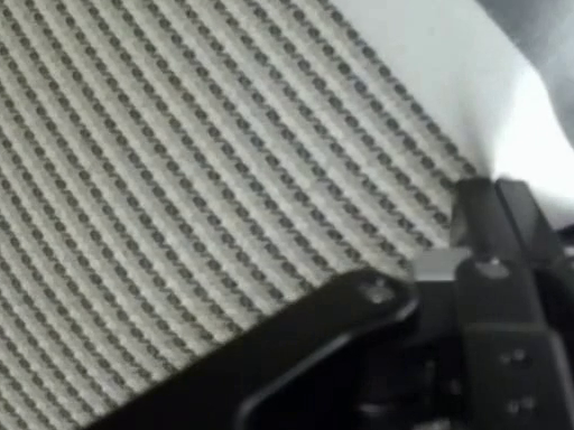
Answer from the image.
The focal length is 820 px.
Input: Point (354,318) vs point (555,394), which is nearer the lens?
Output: point (555,394)
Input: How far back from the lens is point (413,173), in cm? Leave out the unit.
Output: 18.2
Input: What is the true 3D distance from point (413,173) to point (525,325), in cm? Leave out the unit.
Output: 7.9
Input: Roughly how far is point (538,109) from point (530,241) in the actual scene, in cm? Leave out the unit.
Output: 4.2
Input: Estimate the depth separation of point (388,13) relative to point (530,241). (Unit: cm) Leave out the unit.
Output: 4.2
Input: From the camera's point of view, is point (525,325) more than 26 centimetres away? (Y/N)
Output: N
